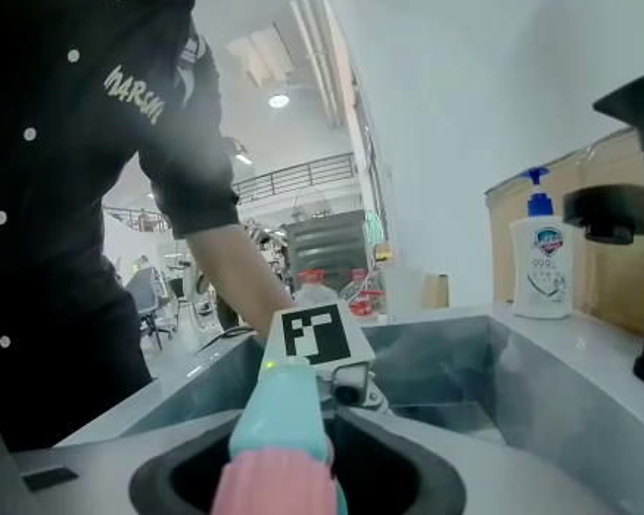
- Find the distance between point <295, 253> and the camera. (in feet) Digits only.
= 4.6
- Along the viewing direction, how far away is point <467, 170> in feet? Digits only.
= 1.9
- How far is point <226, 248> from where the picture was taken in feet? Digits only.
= 1.0
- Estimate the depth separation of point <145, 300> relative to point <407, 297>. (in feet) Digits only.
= 3.2
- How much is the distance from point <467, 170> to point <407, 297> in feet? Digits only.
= 2.2
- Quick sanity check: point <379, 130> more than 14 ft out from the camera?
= no
